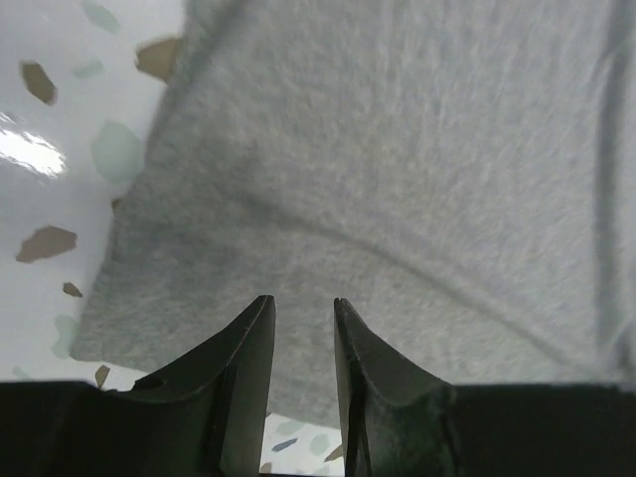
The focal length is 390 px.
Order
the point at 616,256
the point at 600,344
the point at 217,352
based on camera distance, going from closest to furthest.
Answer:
1. the point at 217,352
2. the point at 616,256
3. the point at 600,344

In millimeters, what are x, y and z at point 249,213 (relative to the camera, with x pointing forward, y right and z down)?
(182, -35, -13)

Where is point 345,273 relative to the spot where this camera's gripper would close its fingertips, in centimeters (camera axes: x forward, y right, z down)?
(6.8, 2.0, -0.7)

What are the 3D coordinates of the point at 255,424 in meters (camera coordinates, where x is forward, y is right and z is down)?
(0.108, -0.019, 0.051)

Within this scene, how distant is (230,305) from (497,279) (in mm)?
184

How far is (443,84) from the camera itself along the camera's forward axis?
0.199 meters

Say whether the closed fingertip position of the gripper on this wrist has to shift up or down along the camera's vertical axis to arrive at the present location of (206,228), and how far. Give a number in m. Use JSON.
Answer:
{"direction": "up", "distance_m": 0.031}

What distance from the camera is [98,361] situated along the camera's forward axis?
0.584ft

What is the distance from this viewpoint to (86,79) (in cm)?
14.0

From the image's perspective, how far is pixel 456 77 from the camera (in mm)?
201

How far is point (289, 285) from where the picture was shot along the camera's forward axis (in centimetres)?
20.5

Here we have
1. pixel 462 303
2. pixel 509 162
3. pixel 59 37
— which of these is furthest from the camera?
pixel 462 303

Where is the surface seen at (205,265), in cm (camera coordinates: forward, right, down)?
(18.2, -5.6, 1.1)

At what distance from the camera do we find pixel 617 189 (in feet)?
0.946

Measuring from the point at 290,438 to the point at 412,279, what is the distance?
0.127 m

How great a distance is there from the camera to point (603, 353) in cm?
37.1

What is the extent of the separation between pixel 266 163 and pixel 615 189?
0.269m

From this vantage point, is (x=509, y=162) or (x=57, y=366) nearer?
(x=57, y=366)

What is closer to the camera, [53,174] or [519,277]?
[53,174]

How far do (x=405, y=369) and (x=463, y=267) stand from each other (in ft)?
0.611

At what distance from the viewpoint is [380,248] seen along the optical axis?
220 millimetres

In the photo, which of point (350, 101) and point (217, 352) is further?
point (350, 101)

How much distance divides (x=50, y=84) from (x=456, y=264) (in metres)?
0.226

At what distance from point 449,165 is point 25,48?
0.195 m

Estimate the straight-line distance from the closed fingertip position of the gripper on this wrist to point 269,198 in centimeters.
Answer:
6.0

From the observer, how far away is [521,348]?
0.310m

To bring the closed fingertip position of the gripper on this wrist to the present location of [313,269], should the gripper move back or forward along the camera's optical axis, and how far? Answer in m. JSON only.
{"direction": "forward", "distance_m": 0.059}
